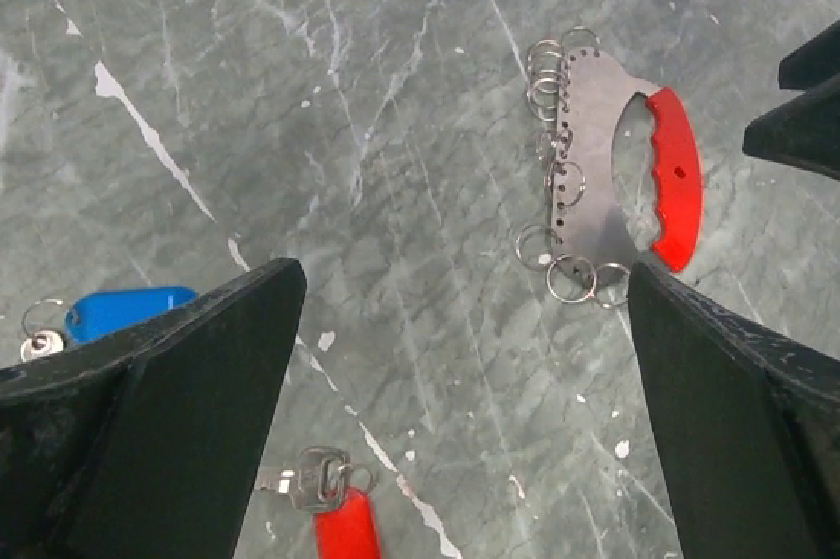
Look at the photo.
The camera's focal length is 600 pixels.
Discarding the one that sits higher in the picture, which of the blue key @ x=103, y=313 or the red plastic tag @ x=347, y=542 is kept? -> the red plastic tag
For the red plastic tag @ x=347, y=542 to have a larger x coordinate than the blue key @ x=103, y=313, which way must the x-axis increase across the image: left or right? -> right
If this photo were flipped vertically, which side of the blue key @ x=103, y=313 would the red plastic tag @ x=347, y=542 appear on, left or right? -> right
